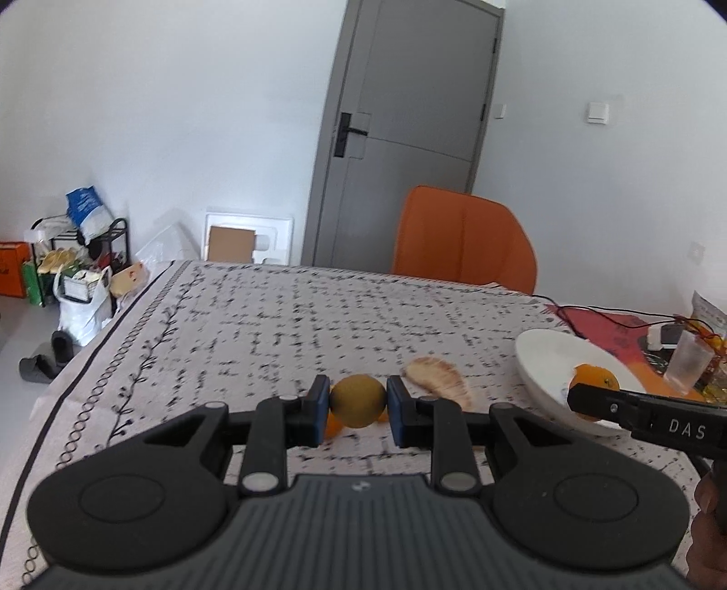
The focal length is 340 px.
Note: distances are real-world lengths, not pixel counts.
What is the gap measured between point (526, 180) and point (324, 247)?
1085 millimetres

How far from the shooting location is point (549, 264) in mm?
1203

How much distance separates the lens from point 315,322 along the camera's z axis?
41.2cm

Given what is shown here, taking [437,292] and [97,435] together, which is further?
[437,292]

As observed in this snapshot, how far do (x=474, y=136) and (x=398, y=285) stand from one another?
1.540 meters

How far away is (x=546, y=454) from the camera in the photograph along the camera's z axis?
0.063m

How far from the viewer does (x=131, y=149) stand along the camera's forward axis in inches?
53.10

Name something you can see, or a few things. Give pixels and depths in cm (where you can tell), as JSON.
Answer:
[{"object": "bowl", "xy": [540, 358], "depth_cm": 39.3}, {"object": "held orange", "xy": [593, 381]}, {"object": "small yellow-green round fruit", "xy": [358, 401], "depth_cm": 13.1}, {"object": "plastic cup", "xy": [688, 361]}, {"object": "peeled pomelo segment", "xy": [439, 381], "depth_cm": 33.2}]

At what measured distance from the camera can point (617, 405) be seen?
5.25 inches

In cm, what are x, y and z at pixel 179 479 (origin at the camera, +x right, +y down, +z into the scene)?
(-3.7, 3.5, 5.5)

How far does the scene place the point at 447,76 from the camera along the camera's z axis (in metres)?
1.485

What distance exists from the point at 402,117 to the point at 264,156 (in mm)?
736

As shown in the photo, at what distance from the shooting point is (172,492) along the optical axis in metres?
0.051

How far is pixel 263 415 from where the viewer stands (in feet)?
0.285

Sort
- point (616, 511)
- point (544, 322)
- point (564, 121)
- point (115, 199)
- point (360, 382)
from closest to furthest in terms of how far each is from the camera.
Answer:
1. point (616, 511)
2. point (360, 382)
3. point (544, 322)
4. point (564, 121)
5. point (115, 199)

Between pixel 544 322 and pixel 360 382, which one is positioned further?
pixel 544 322

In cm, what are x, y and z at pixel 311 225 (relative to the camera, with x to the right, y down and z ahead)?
(-25.9, -41.2, 173.2)

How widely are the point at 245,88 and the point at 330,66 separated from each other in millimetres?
432
